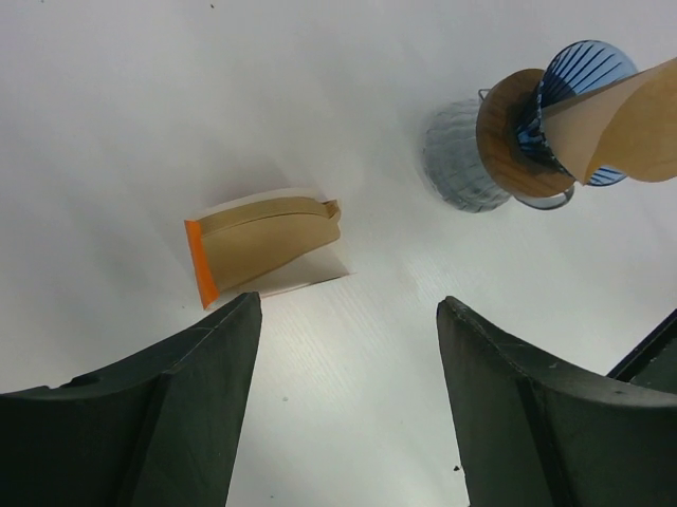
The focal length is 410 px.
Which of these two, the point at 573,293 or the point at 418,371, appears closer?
the point at 418,371

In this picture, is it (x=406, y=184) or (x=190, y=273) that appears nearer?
(x=190, y=273)

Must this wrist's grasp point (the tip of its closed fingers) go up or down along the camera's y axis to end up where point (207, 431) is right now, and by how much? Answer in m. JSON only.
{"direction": "down", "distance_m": 0.023}

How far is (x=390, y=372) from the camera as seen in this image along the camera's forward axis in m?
0.401

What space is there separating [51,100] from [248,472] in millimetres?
346

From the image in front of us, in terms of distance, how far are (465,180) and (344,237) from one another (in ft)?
0.393

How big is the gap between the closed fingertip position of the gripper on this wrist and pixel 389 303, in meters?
0.255

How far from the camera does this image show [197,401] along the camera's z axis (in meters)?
0.092

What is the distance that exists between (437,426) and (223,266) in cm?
27.3

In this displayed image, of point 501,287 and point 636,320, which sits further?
point 636,320

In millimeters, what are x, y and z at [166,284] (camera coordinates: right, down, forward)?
(-147, 25, 341)

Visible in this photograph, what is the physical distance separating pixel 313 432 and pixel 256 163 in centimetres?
25.0

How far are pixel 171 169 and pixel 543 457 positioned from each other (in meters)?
0.340

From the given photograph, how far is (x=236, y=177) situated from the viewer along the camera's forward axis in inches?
13.99

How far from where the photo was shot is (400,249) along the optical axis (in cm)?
40.1

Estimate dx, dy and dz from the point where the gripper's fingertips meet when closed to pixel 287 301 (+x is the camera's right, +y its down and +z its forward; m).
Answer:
(-0.052, 0.023, 0.222)

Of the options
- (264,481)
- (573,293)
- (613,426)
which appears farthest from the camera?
(573,293)

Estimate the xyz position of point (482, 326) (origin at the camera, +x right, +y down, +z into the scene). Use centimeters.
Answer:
(3.8, 2.0, 11.1)

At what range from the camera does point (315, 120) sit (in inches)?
14.72

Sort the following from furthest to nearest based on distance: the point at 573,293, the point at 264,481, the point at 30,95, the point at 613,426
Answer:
1. the point at 573,293
2. the point at 264,481
3. the point at 30,95
4. the point at 613,426

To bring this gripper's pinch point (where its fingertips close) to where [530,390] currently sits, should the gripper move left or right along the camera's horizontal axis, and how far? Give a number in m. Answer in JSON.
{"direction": "right", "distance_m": 0.032}

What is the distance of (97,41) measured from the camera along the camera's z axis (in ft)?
1.057

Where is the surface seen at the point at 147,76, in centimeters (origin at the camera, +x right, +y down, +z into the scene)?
(-16.0, -14.5, 33.3)

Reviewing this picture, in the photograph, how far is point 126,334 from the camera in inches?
13.12

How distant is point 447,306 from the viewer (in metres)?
0.140

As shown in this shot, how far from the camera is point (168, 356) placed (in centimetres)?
9.0

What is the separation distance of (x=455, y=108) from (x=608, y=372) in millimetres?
357
